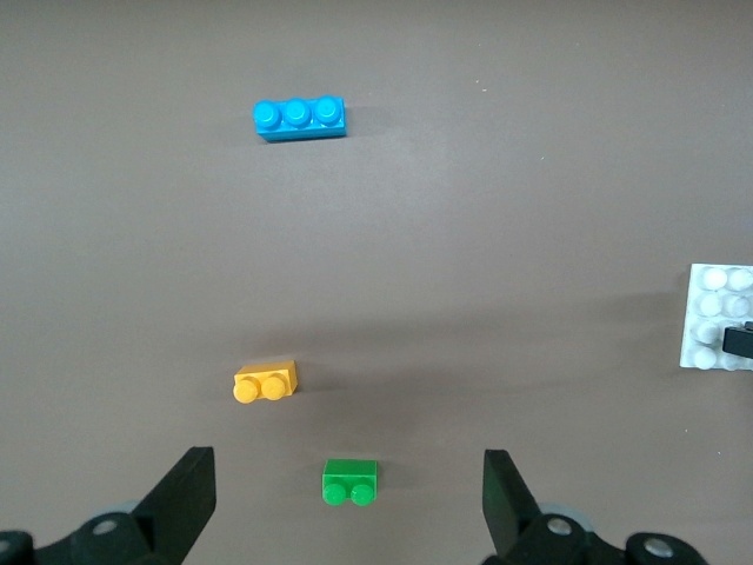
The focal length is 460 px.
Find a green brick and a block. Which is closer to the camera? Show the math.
Green brick: pixel (346, 477), depth ≈ 53.1 cm
Block: pixel (297, 118), depth ≈ 47.1 cm
Depths: 47.1 < 53.1
Answer: block
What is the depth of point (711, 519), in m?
0.58
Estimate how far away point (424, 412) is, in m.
0.56
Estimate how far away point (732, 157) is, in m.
0.52
